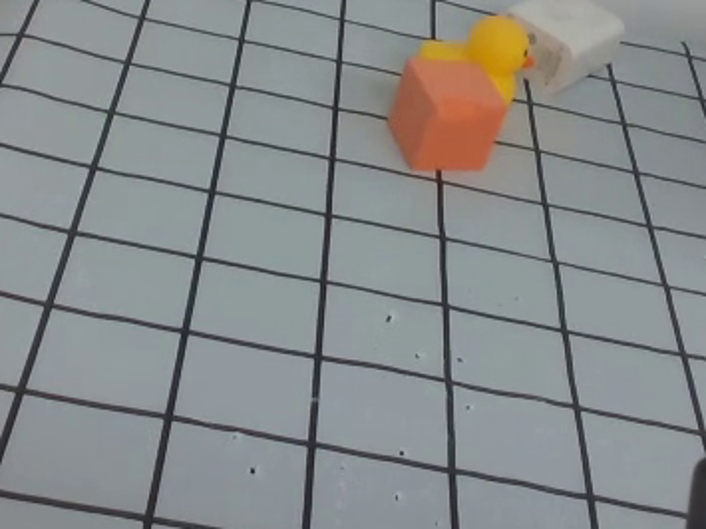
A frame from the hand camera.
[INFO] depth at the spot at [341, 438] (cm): 41
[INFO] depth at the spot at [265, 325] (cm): 44
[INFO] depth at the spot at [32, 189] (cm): 46
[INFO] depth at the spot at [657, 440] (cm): 44
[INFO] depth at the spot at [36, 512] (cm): 35
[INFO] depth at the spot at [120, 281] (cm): 44
